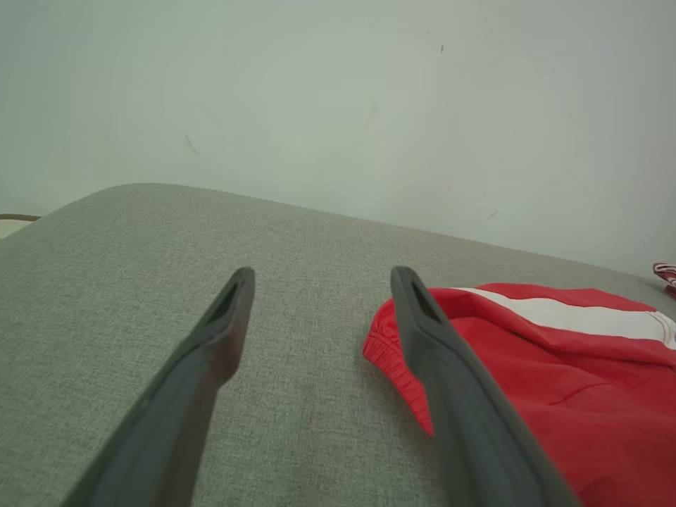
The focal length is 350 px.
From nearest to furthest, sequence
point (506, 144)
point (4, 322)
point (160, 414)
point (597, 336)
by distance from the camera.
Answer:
point (160, 414)
point (4, 322)
point (597, 336)
point (506, 144)

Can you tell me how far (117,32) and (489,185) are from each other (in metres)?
0.65

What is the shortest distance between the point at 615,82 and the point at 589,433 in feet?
1.92

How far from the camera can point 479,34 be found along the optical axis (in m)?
0.50

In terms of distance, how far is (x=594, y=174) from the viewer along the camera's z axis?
1.926 feet

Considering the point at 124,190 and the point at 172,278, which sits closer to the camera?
the point at 172,278

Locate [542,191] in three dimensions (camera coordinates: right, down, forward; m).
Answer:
(0.348, -0.106, 0.602)

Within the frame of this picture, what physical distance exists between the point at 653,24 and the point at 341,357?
0.66 meters

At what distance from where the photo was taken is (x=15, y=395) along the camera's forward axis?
17.2 cm

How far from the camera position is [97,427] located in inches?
6.61

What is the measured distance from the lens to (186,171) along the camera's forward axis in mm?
589

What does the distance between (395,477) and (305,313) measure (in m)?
0.12

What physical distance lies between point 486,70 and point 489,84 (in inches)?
0.83

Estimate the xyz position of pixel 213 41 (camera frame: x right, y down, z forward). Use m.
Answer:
(-0.191, -0.326, 0.502)

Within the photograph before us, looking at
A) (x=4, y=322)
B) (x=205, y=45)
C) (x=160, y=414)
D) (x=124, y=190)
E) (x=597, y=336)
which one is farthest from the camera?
(x=205, y=45)

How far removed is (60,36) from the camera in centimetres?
49.6

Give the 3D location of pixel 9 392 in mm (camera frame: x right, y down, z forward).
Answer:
(-179, 76, 172)

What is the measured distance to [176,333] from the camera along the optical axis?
0.729ft

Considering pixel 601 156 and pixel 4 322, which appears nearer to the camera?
pixel 4 322

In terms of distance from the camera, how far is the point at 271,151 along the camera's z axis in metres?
0.57

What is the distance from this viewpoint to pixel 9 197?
613mm

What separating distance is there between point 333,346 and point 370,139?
0.41m

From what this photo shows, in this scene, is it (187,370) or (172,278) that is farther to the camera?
(172,278)
